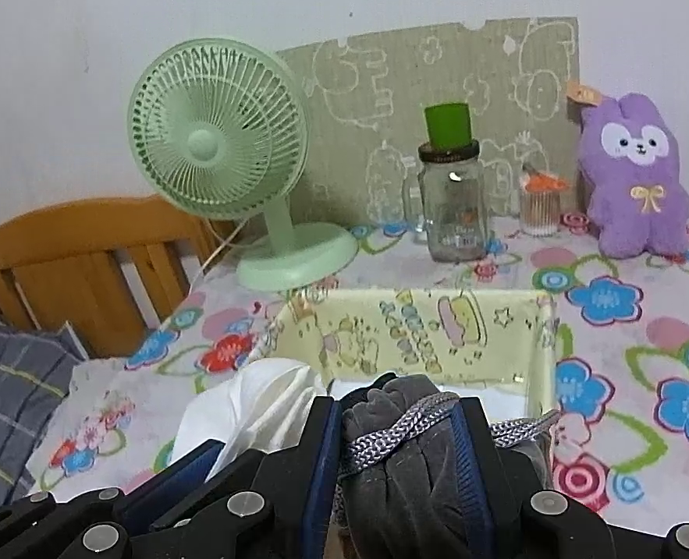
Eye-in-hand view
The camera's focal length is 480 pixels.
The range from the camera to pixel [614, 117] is 51.6 centimeters.
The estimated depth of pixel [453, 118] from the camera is 50.8 centimeters.
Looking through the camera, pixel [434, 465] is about 10.9 centimeters away.
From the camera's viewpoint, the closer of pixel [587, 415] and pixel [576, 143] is pixel [587, 415].
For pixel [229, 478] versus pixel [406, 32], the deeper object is pixel [406, 32].
